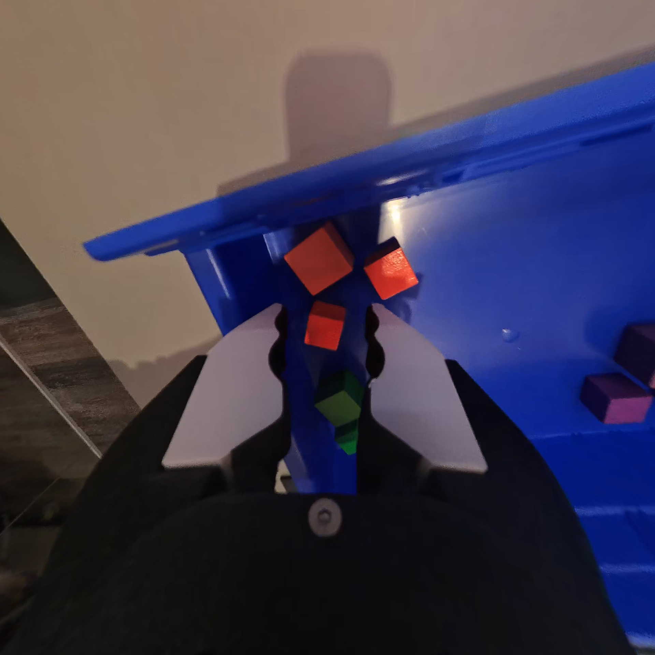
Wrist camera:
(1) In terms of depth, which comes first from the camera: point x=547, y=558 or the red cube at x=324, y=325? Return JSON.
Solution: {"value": "point x=547, y=558"}
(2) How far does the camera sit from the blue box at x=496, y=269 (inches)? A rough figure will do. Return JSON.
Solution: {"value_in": 6}
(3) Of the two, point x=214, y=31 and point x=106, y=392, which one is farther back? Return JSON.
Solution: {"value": "point x=106, y=392"}
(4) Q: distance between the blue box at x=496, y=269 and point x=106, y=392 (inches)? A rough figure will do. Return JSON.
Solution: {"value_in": 68}
